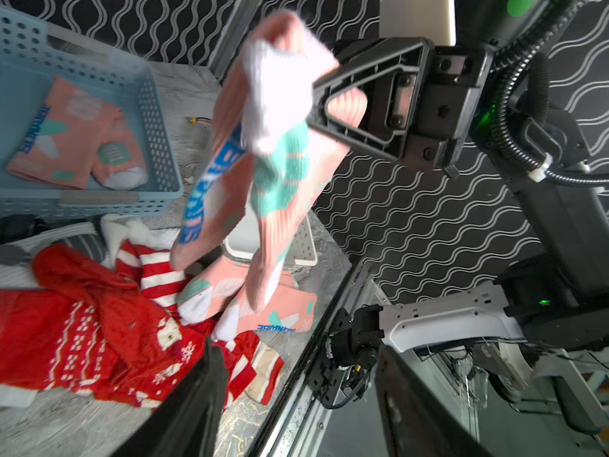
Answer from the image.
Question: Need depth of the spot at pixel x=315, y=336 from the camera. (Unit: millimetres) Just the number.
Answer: 561

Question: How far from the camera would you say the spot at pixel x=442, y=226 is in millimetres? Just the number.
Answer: 644

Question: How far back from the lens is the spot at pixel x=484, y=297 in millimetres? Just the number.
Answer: 376

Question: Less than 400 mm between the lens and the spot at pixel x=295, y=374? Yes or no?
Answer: No.

